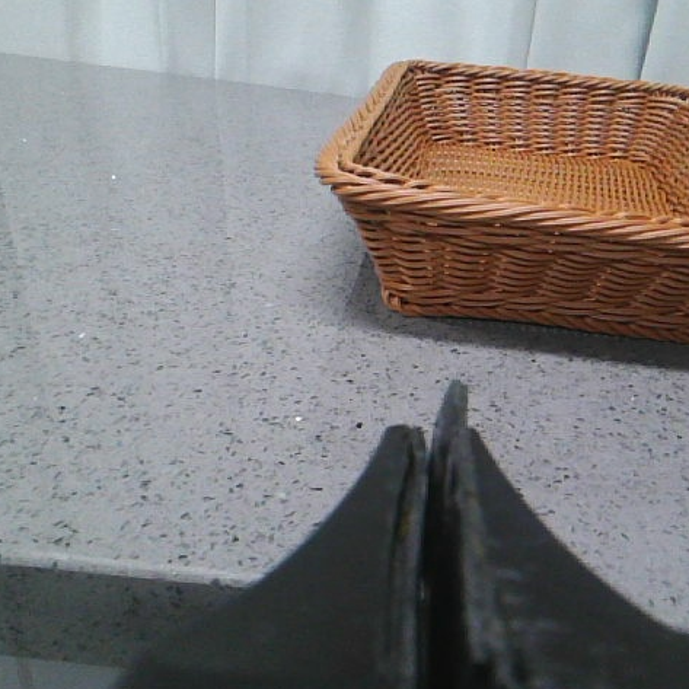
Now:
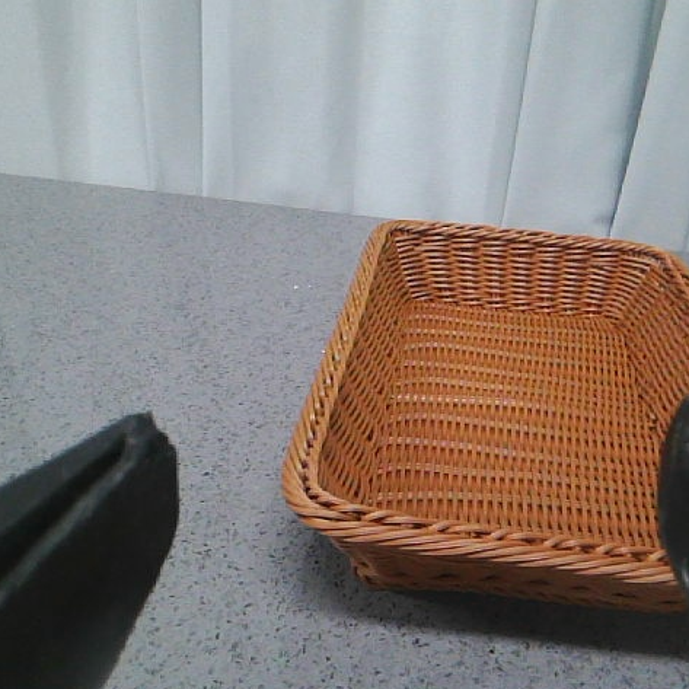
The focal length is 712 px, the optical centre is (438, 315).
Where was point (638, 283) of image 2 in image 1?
[666, 123]
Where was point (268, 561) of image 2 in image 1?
[296, 294]
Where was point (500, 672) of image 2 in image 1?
[543, 373]
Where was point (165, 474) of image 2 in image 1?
on the gripper
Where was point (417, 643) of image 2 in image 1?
[455, 351]
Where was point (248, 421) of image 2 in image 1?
[269, 210]
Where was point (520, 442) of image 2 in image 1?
hidden
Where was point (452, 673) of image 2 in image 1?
[493, 371]
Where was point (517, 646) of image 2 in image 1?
[560, 358]
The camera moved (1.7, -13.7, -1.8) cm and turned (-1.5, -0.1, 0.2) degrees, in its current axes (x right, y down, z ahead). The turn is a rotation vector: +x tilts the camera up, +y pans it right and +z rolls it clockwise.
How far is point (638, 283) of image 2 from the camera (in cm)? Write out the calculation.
Same point in image 1: (666, 123)
Lens distortion: small
Corrected for the turn = (666, 123) rotated by (1.5, 0.1, -0.2) degrees = (668, 102)
Shift in y = 102 - 283 = -181 px
Pixels from centre = 102 - 315 = -213 px
Depth = (focal length * move down - pixels from centre * move ahead) / shift = (712 * (-13.7) - (-213) * (-1.8)) / (-181) = (-9754.4 - 383.4) / (-181) = -10137.8 / (-181) = 56.0 cm
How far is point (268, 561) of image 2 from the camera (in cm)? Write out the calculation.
Same point in image 1: (296, 294)
Lens distortion: small
Corrected for the turn = (296, 294) rotated by (1.5, 0.1, -0.2) degrees = (297, 276)
Shift in y = 276 - 561 = -285 px
Pixels from centre = 276 - 315 = -39 px
Depth = (focal length * move down - pixels from centre * move ahead) / shift = (712 * (-13.7) - (-39) * (-1.8)) / (-285) = (-9754.4 - 70.2) / (-285) = -9824.6 / (-285) = 34.5 cm
